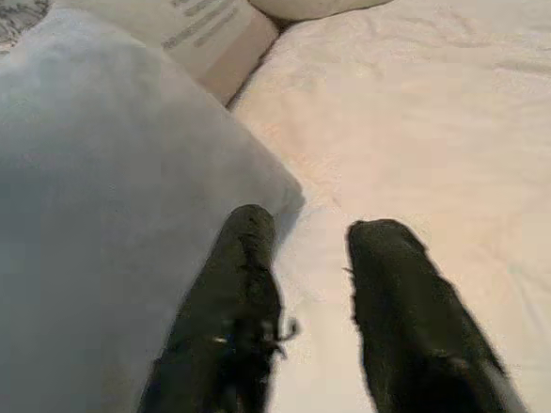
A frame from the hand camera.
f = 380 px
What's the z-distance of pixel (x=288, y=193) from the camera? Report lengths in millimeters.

The camera is 353 mm from pixel (x=288, y=193).

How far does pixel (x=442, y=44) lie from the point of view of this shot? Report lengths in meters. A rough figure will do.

Looks like 0.59 m.

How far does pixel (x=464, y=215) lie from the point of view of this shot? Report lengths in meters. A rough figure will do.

Its depth is about 0.32 m.

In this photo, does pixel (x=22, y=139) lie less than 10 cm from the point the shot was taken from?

No

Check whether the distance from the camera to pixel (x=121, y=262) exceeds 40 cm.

No

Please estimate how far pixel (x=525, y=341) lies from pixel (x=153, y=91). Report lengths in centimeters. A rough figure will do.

I get 31 cm.

